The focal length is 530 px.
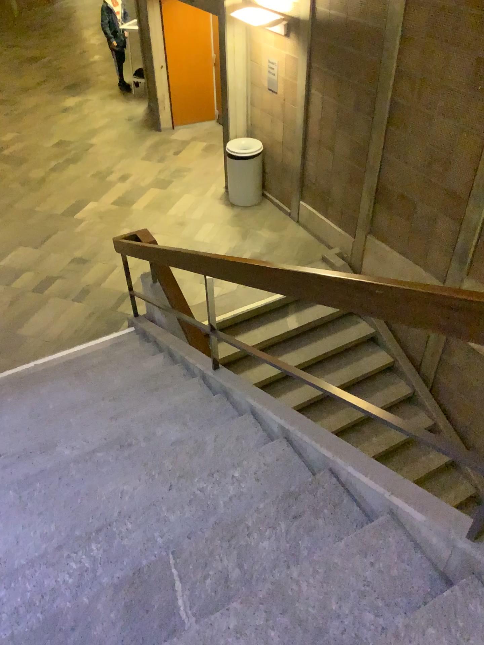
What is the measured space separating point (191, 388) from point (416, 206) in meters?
2.72

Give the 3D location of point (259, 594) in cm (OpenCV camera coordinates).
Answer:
(6, 86, 164)

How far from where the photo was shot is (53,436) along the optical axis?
10.3 feet

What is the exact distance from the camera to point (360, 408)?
185 centimetres

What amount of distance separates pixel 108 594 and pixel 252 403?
3.79ft

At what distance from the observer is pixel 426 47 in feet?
13.3

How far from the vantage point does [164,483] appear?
2398mm

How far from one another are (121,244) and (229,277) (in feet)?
5.39

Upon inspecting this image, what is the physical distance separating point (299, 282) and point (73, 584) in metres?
1.36

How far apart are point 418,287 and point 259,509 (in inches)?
44.9

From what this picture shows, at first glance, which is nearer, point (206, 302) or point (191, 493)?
point (191, 493)

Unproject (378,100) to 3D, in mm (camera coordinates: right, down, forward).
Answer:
(1199, -1879, 4676)

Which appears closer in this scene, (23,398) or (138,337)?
(23,398)

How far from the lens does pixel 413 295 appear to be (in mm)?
1411

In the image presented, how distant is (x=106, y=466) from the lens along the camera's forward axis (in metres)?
2.66

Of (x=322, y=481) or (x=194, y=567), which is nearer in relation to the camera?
(x=194, y=567)

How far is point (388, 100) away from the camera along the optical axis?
4555mm

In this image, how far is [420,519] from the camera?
1669mm

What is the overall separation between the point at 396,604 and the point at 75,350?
12.2 feet

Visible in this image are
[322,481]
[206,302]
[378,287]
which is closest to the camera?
[378,287]

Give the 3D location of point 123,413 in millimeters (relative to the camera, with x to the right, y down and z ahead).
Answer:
(-705, 586, 3213)

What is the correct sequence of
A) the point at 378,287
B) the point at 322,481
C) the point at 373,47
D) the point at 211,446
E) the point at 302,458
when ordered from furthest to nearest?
the point at 373,47 > the point at 211,446 > the point at 302,458 > the point at 322,481 > the point at 378,287

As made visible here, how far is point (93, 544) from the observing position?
2.09 metres
